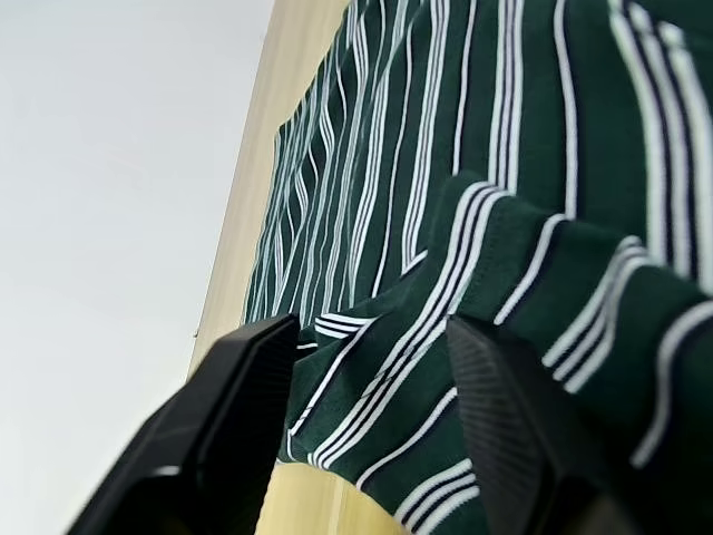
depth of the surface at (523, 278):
8.9 cm.
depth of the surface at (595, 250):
7.8 cm.
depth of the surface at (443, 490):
9.8 cm.
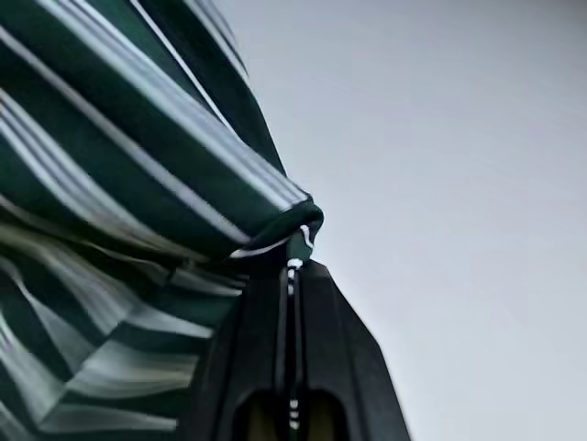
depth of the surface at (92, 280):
12.6 cm.
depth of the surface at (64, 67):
10.3 cm.
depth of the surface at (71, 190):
10.7 cm.
